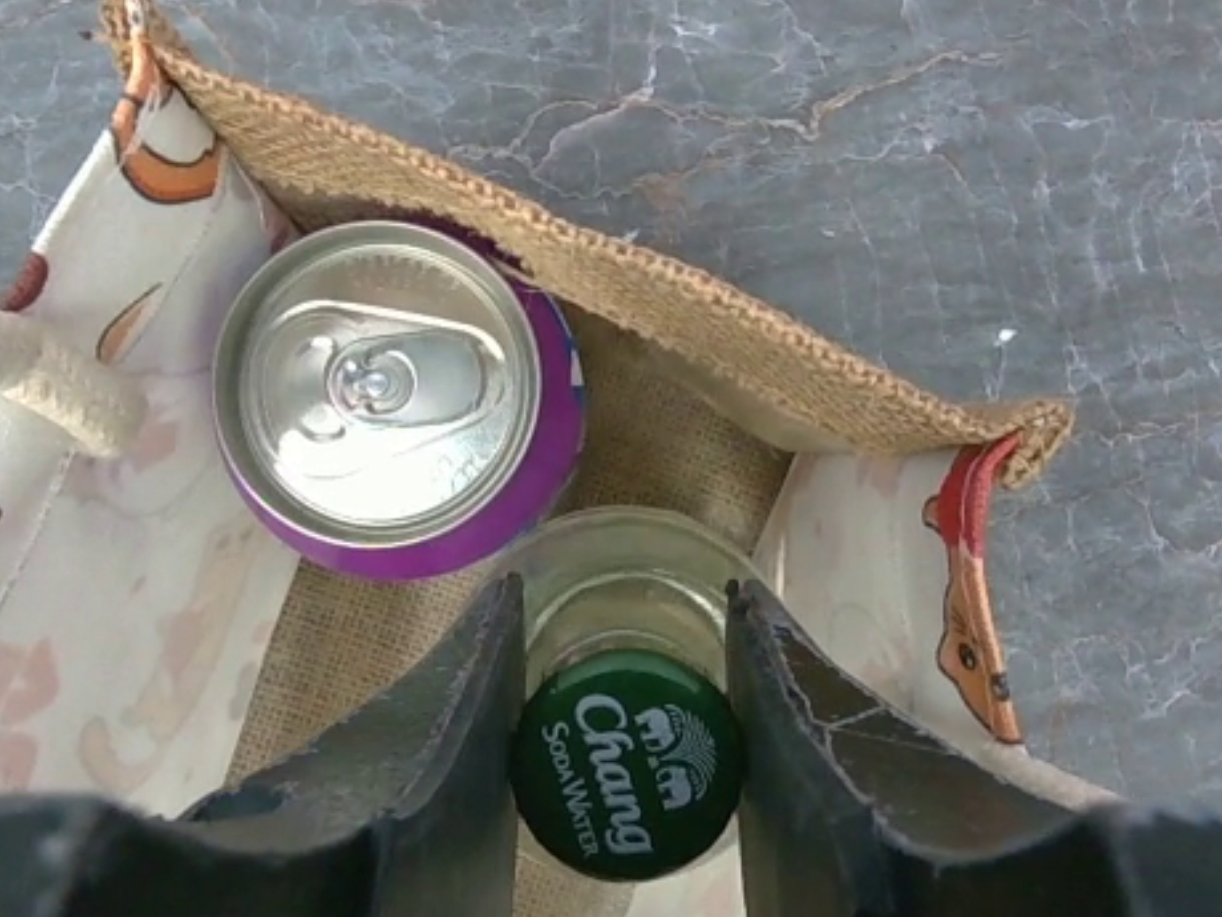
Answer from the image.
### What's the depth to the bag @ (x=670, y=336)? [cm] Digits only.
16.0

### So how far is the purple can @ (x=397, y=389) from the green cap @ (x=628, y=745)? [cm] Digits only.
9.8

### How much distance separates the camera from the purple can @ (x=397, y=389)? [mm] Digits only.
170

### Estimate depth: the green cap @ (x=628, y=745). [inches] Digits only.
3.5

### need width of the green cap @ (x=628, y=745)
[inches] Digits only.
0.7

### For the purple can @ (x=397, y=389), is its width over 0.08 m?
No.

